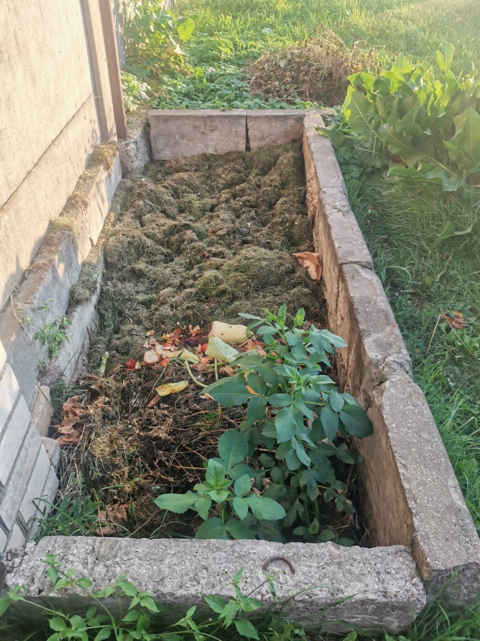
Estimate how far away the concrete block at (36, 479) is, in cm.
169.8
